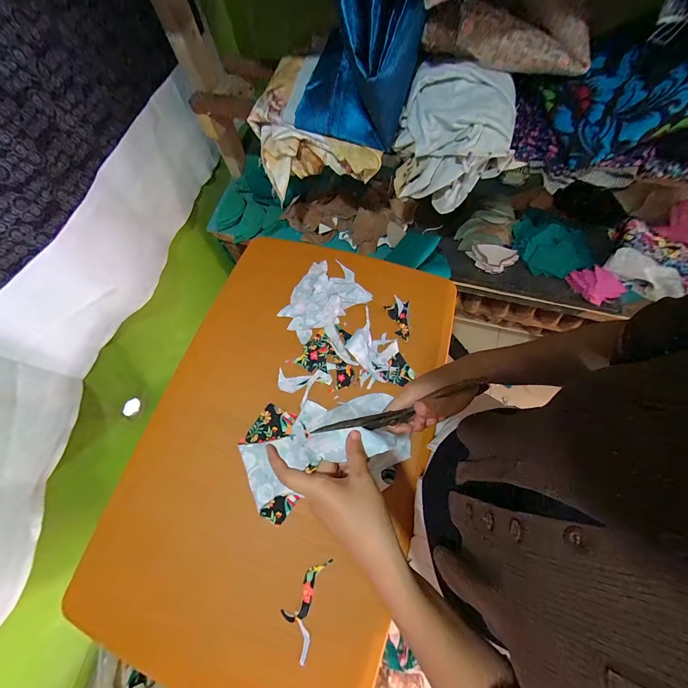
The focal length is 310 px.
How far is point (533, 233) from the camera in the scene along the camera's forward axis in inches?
28.45

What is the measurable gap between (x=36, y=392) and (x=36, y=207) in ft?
1.091

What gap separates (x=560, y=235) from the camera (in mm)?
743

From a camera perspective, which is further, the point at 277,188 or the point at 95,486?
the point at 95,486

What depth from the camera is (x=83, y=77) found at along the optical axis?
0.521 metres

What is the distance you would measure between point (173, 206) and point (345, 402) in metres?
0.666

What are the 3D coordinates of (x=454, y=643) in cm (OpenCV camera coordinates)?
(8.5, 22.9, 23.4)

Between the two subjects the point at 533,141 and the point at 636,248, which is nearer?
the point at 533,141

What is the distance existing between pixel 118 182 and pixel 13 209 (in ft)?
0.697

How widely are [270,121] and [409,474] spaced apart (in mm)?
649

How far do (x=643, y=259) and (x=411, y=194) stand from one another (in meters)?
0.508

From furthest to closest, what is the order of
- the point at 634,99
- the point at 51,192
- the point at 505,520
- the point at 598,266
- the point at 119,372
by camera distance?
the point at 119,372, the point at 598,266, the point at 51,192, the point at 634,99, the point at 505,520

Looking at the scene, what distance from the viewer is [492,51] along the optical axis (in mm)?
455

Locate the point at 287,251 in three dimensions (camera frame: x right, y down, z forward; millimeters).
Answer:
(-124, -203, 668)

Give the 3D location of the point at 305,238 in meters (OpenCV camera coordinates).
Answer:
(-0.102, -0.279, 0.809)

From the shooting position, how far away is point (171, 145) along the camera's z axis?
28.93 inches

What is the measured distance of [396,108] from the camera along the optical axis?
0.505 metres

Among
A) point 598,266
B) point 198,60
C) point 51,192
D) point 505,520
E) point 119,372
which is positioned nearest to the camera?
point 505,520

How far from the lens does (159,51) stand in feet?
2.029

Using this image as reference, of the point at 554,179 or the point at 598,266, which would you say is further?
the point at 598,266

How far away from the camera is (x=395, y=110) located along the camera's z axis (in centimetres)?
50.4

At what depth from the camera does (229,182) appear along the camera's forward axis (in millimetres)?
886

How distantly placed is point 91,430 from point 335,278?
0.666 metres
